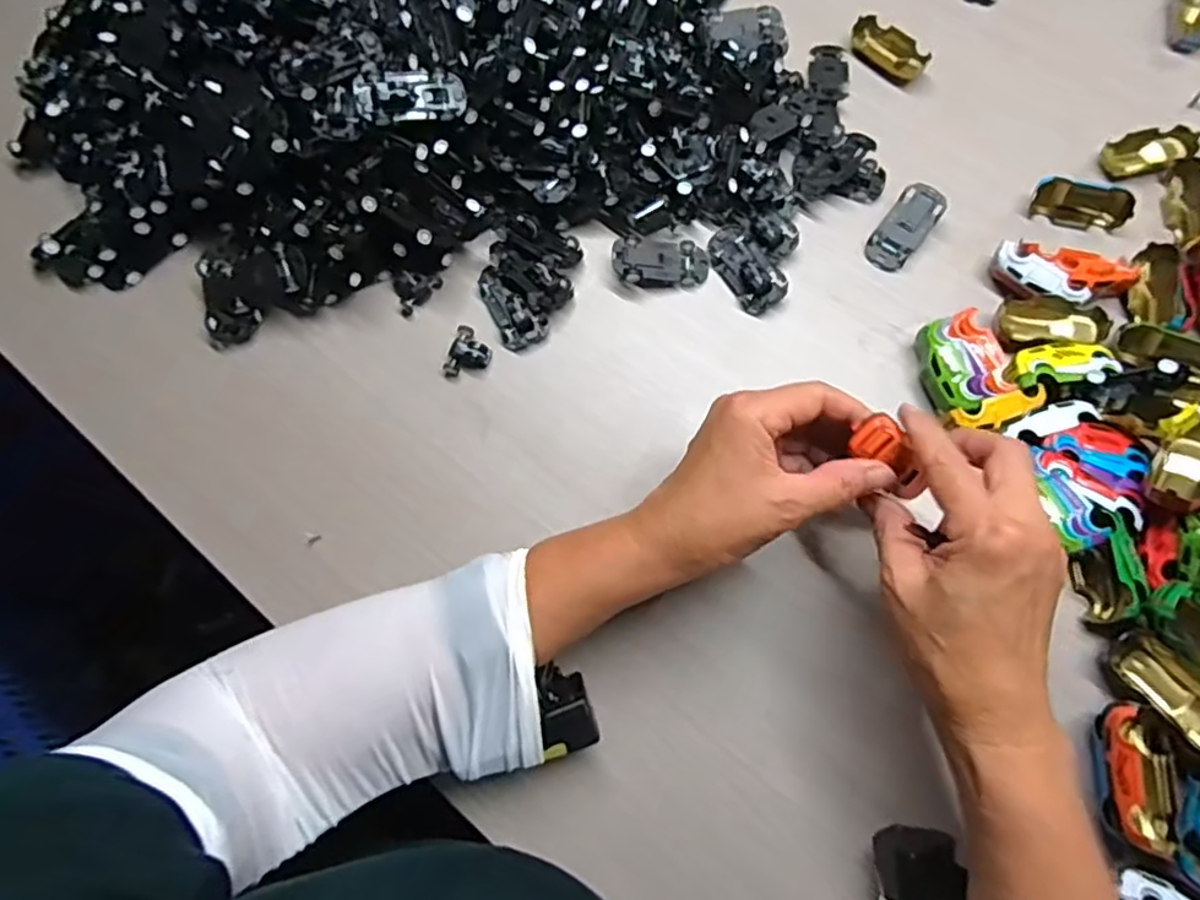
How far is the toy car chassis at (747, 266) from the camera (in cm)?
47.6
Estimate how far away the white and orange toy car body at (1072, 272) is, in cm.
46.5
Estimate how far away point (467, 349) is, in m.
0.450
